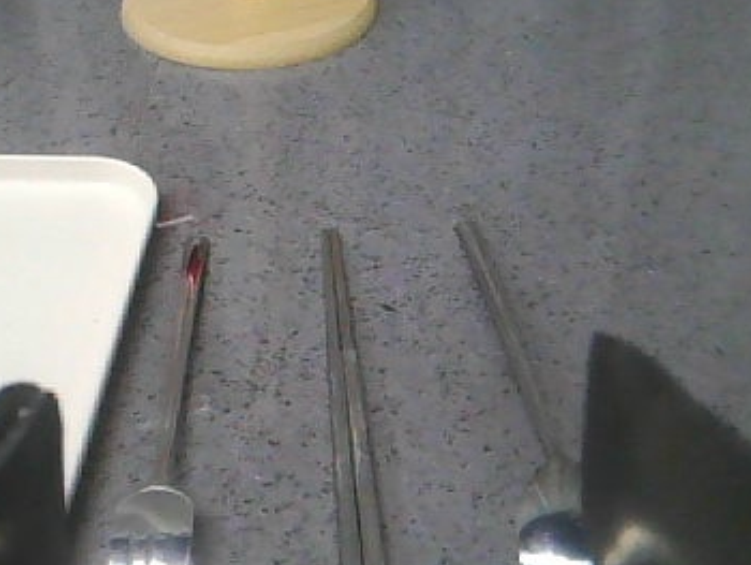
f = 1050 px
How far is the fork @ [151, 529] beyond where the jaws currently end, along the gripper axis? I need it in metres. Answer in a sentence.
Along the tool axis, the fork @ [151, 529] sits beyond the tool tip by 0.157m.

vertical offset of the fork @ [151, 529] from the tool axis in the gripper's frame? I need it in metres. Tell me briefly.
Shift 0.141m down.

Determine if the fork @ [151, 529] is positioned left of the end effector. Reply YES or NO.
YES.

